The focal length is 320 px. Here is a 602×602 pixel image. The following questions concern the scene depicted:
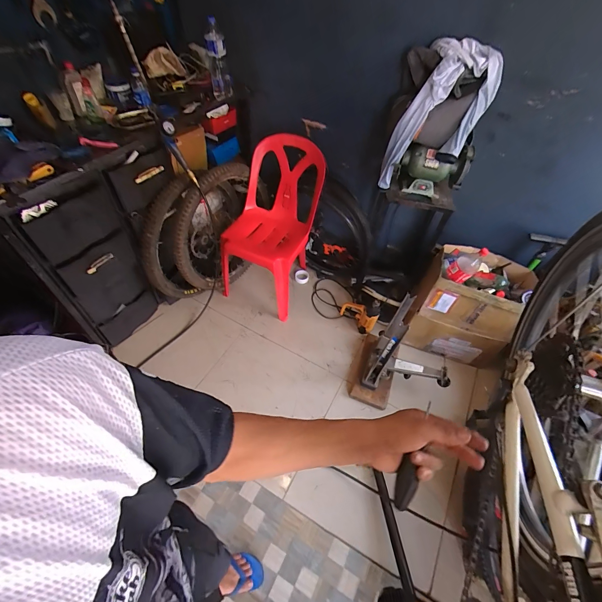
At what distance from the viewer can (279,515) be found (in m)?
1.228

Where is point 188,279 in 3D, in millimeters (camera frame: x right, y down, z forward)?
(-578, -109, 1612)

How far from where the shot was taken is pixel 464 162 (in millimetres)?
1249

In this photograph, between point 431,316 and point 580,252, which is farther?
point 431,316

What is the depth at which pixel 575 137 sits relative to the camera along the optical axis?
1173 millimetres

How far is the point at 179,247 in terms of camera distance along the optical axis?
1.465 metres

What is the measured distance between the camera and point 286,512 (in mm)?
1237

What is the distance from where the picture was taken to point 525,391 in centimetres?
37.6

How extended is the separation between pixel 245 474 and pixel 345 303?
138.8 centimetres

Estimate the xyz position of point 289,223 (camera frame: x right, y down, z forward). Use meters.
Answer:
(-0.061, -0.400, 1.618)

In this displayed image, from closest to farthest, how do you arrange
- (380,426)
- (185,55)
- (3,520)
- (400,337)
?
1. (3,520)
2. (380,426)
3. (400,337)
4. (185,55)

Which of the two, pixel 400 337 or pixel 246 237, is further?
pixel 246 237

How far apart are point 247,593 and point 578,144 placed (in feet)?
6.553

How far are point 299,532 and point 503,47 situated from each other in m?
1.886

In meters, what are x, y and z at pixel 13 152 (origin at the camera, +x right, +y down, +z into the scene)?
(-0.909, -0.470, 0.997)

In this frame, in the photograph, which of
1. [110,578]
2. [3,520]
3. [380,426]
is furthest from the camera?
[380,426]

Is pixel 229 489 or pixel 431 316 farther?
pixel 431 316

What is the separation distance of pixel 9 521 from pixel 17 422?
0.049 m

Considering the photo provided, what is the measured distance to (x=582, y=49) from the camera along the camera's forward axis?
3.311 ft

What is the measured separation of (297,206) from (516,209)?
1004mm

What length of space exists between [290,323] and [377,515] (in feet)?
3.303

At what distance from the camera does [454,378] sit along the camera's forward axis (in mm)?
1599

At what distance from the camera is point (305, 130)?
1.626 metres
